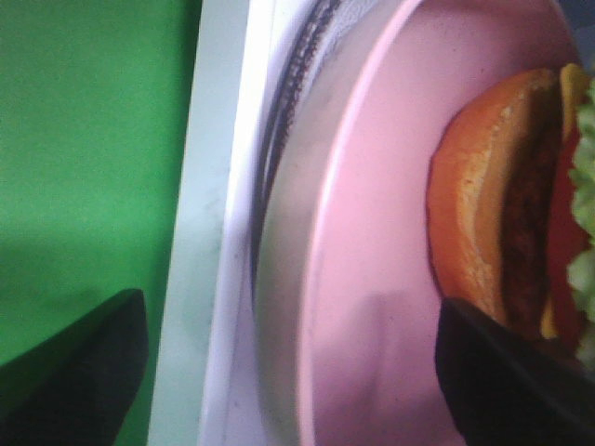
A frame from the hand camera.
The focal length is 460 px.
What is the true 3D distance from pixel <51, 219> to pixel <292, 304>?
Roughly 0.077 m in a straight line.
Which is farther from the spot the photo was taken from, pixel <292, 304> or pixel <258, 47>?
Pixel <258, 47>.
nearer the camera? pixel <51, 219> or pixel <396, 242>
Pixel <51, 219> is the nearer one.
